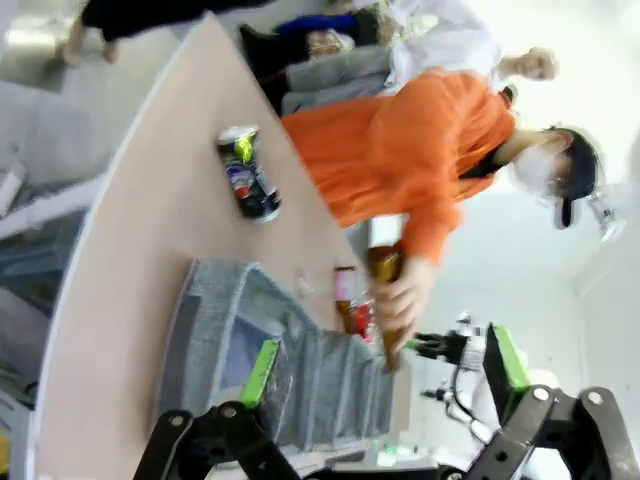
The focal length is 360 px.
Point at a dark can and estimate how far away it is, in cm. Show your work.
Pixel: (256, 195)
Edge pixels: (234, 127), (263, 221)
Size in the image = sqrt((263 - 234)^2 + (221 - 127)^2) = 98 px
Physical size: about 13.7 cm
Distance from the camera = focal length * physical size / size in the image = 360 * 13.7 / 98 = 50.3 cm
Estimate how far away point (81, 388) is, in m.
0.255
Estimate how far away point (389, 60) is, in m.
1.170
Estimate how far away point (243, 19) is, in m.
2.047
